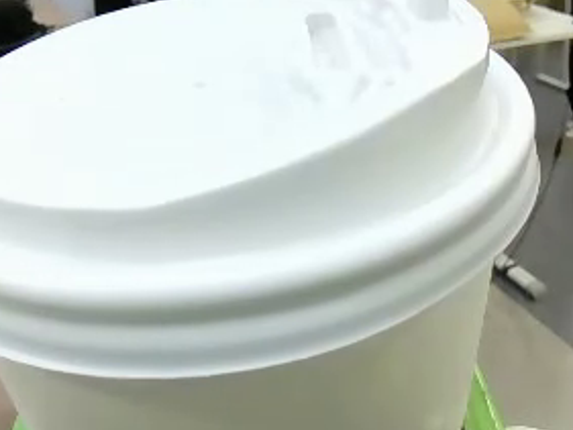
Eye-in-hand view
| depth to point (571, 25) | 194.7 cm |
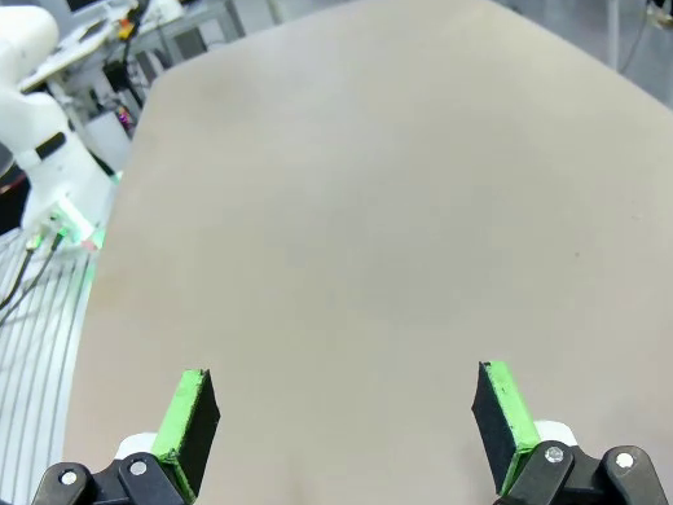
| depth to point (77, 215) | 69.7 cm |
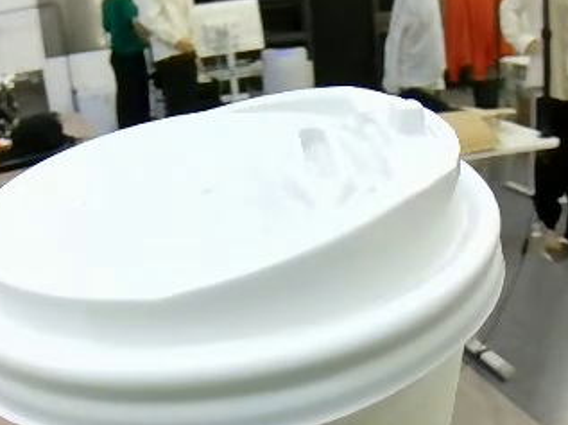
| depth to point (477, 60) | 415.2 cm |
